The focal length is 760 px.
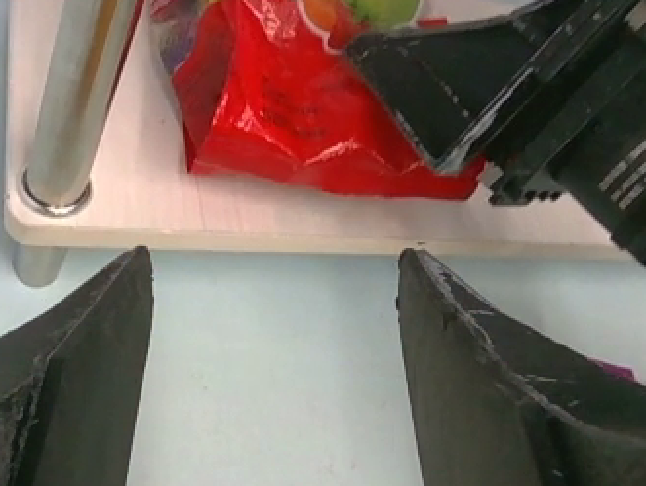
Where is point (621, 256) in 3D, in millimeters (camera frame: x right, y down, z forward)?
(173, 7, 451)

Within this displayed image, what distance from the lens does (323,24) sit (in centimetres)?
33.0

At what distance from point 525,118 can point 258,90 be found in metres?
0.107

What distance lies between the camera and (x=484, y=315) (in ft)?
0.365

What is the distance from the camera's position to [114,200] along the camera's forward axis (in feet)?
1.042

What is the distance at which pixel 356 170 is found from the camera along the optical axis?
1.093 feet

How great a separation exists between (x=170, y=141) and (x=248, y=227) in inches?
2.17

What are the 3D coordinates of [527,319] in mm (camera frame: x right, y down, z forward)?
(122, 44, 467)

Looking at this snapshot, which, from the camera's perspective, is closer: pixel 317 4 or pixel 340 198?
pixel 317 4

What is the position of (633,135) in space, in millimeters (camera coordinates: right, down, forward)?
(111, -39, 274)

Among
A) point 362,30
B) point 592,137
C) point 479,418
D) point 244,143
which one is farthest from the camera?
point 362,30

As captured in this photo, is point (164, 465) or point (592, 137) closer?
point (592, 137)

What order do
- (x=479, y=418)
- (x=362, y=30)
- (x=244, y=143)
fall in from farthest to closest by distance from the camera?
1. (x=362, y=30)
2. (x=244, y=143)
3. (x=479, y=418)

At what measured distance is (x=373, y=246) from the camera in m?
0.373

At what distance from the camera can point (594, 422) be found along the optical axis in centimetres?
7.1

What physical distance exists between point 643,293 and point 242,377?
0.296 m

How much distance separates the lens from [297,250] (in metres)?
0.358

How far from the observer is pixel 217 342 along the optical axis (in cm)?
37.5

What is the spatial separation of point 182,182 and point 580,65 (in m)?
0.173

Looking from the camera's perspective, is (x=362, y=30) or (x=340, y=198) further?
(x=340, y=198)

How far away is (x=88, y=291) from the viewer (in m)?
0.120

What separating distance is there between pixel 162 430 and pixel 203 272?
0.086m

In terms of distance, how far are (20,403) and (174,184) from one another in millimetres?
262
